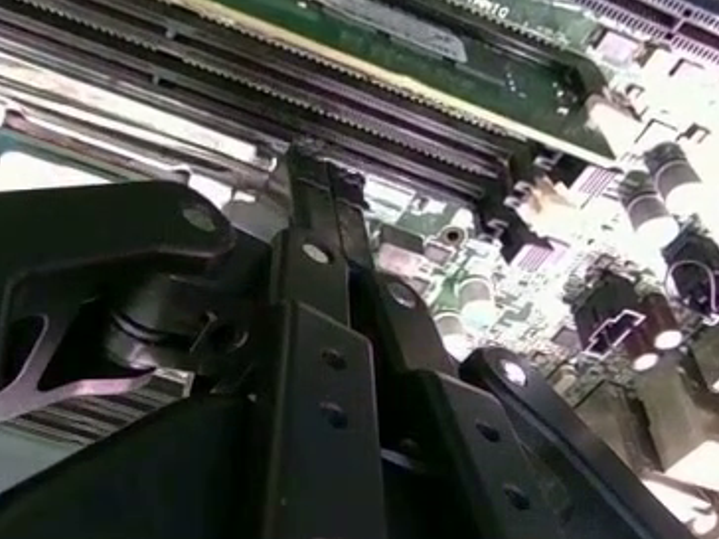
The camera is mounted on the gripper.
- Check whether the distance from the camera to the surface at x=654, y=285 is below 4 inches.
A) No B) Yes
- A
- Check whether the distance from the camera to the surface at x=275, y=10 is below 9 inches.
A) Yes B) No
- A
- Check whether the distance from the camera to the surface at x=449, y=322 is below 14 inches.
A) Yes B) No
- A
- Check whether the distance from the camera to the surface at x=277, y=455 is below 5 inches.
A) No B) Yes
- B
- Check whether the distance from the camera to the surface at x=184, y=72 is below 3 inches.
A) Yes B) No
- B
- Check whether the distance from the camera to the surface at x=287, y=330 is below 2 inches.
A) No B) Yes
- A
